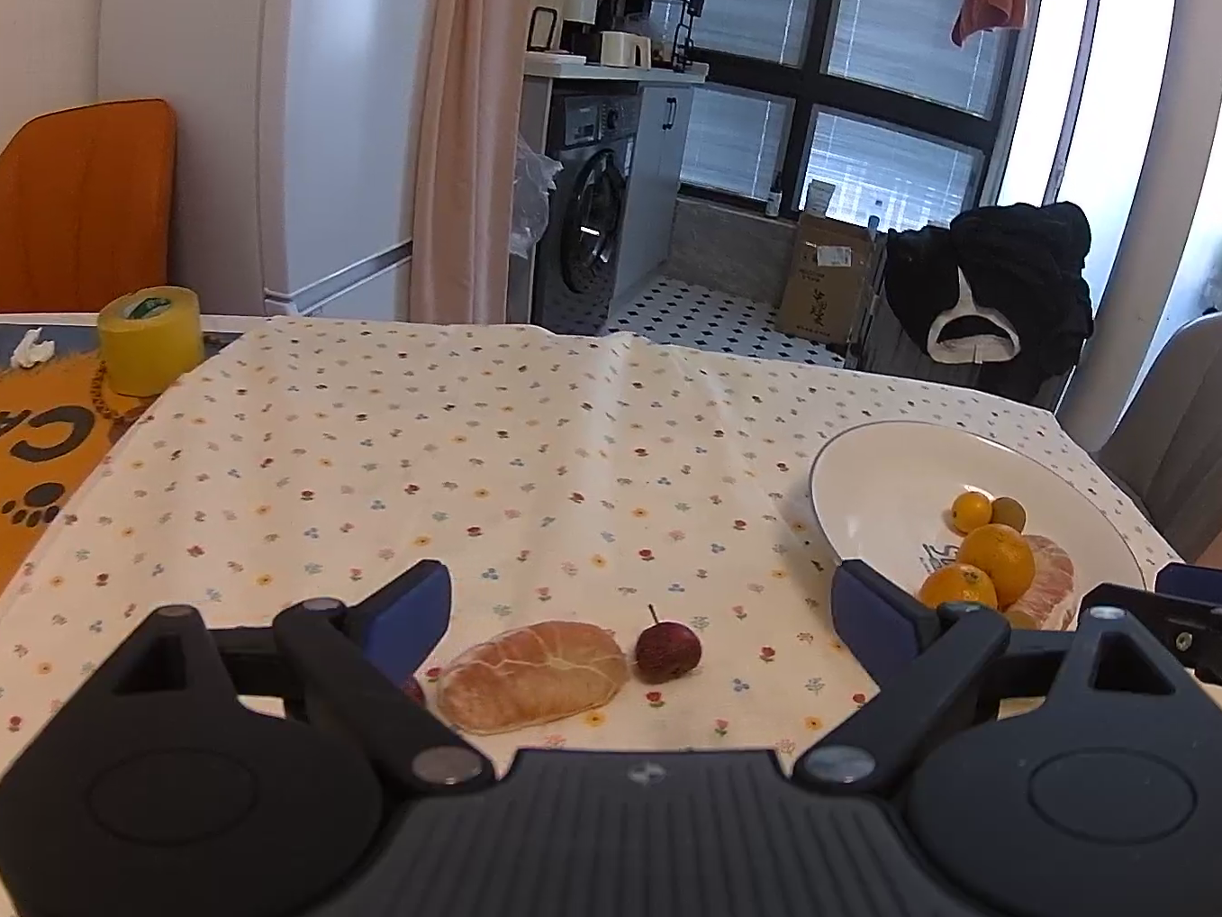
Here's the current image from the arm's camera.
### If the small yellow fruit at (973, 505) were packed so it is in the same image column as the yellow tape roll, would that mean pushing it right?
No

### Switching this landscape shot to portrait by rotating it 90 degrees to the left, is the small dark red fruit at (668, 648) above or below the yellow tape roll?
Above

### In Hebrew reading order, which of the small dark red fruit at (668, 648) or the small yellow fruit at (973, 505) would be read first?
The small yellow fruit

